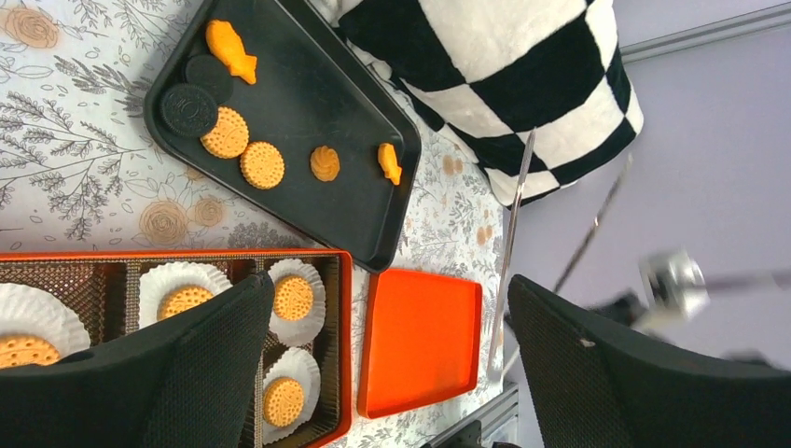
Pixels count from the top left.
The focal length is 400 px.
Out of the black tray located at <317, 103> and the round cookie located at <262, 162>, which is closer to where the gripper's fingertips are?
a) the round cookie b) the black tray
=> a
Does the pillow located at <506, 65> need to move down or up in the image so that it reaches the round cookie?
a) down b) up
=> a
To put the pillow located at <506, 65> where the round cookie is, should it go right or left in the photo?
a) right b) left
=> b
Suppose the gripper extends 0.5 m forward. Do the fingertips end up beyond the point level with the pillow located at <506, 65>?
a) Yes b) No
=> a
